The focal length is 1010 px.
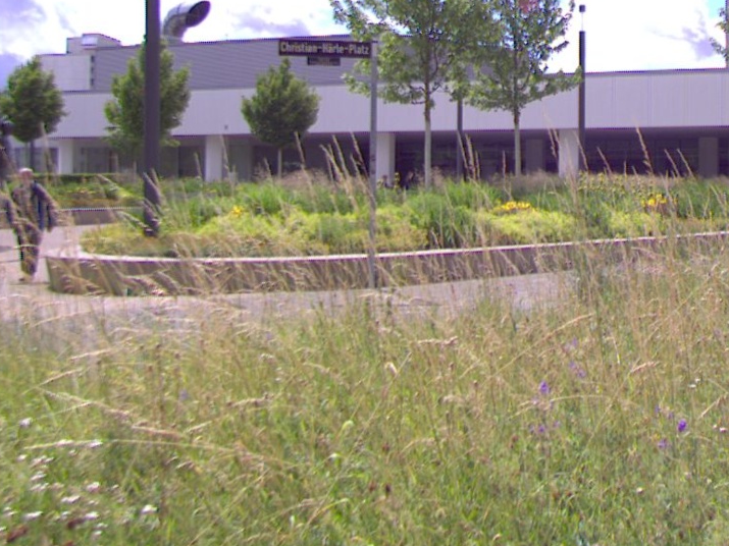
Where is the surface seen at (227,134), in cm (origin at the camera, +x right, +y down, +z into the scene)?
(-703, -712, 5579)

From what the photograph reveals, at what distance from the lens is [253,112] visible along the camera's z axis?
43.1m

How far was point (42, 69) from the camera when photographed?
39.5 metres

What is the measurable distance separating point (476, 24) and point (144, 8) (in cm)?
783

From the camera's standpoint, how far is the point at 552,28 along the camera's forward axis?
73.4ft

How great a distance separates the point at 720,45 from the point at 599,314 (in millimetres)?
15446

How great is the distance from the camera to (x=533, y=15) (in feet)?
73.2

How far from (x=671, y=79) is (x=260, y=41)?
95.9 feet

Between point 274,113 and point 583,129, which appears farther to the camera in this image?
point 583,129

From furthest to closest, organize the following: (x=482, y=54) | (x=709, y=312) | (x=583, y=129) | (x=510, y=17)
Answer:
(x=583, y=129)
(x=510, y=17)
(x=482, y=54)
(x=709, y=312)

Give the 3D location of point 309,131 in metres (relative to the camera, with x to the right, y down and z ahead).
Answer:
(-2.72, -7.02, 53.58)

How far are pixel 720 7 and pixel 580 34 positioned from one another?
952 centimetres

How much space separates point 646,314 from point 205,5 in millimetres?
65535

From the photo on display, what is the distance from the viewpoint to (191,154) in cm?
6060

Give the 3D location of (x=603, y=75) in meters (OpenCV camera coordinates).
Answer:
(10.49, -8.38, 43.50)

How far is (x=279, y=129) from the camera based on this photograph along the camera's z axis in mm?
43380

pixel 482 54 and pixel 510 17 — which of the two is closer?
pixel 482 54

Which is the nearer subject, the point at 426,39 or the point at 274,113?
the point at 426,39

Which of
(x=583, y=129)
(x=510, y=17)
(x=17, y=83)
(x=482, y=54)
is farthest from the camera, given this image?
(x=583, y=129)

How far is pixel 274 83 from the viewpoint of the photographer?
42793 mm

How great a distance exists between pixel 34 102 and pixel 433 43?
2320 cm

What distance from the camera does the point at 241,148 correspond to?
194ft

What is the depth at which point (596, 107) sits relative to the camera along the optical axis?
43764mm
